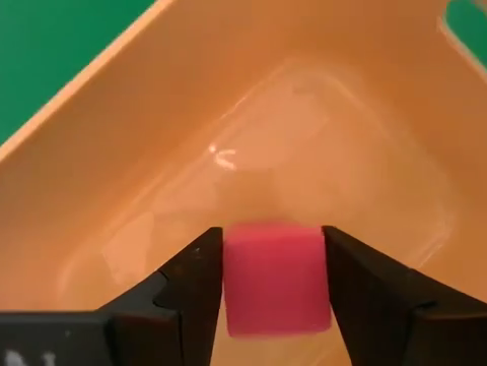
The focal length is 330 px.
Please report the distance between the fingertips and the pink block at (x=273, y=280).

1.8cm.

